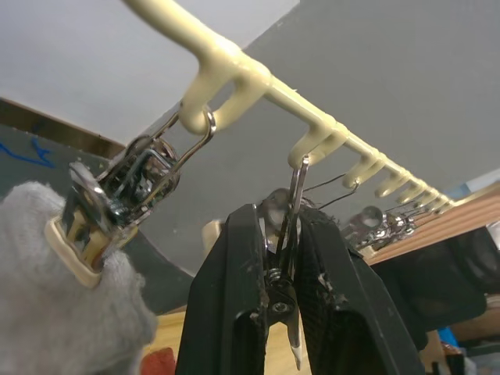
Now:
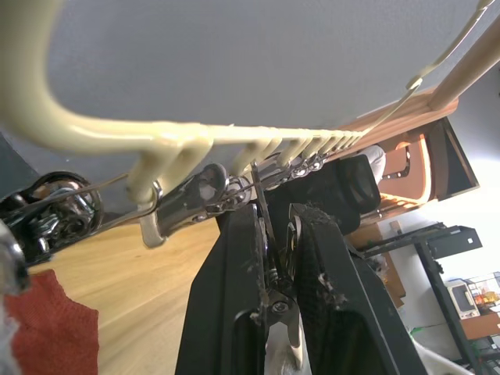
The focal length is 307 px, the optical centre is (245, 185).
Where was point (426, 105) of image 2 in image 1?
out of view
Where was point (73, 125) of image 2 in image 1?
moved
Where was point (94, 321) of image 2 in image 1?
out of view
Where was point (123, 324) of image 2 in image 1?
out of view
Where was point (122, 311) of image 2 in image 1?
out of view
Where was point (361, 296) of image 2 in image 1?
on the gripper
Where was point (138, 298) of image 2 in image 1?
out of view
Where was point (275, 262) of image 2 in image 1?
on the gripper
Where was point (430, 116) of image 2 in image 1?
out of view
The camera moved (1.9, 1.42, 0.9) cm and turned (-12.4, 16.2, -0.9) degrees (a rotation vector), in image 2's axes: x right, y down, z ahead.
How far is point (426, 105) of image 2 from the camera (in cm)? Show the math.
Match in image 1: out of view, so can't triangulate
Depth ≈ 42.6 cm
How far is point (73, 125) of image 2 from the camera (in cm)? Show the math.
Match in image 1: it moved, so can't triangulate
Depth ≈ 6.0 cm
